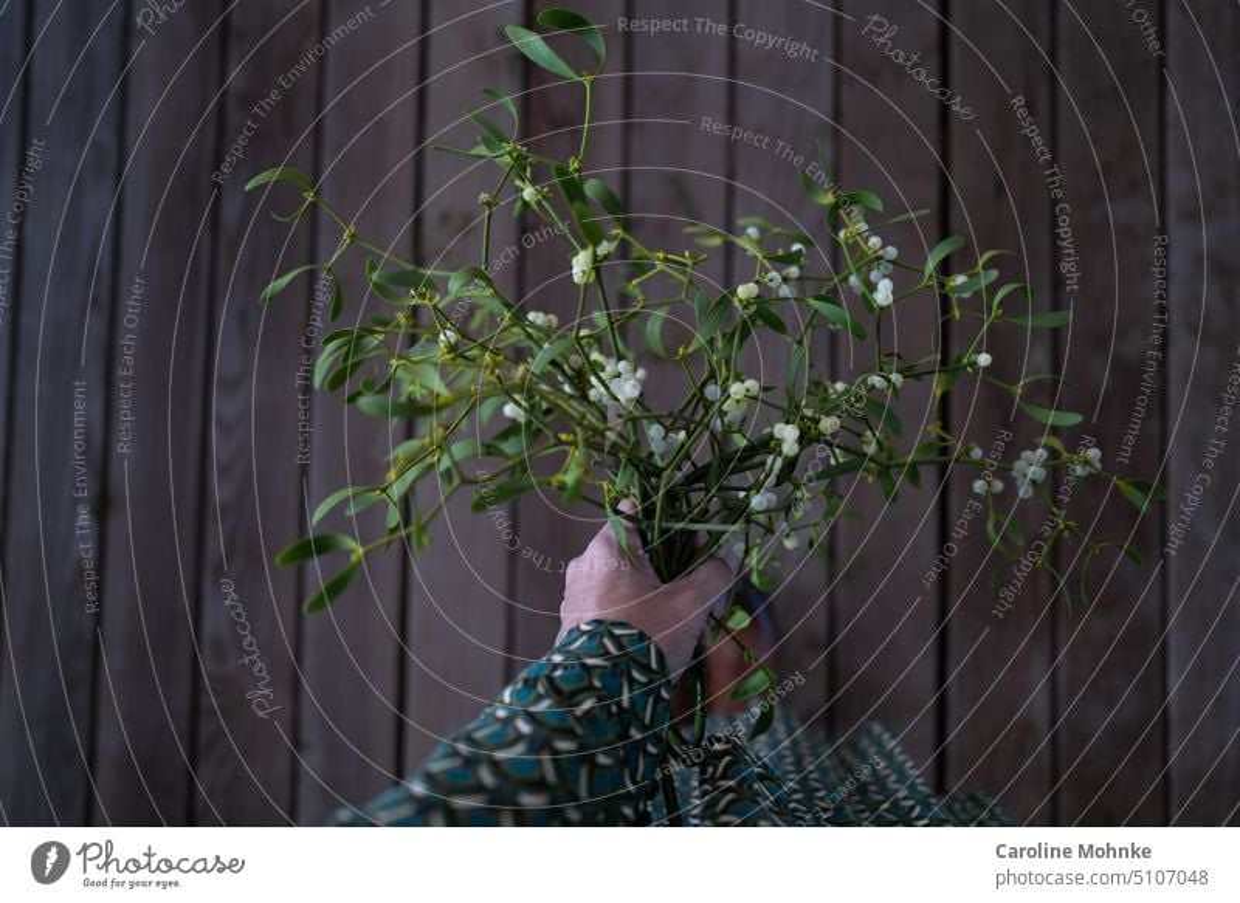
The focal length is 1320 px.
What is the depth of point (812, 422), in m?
1.02
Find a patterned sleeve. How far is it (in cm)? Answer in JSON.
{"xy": [549, 742], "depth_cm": 88.9}
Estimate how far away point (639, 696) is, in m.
0.97
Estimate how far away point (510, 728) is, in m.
0.89
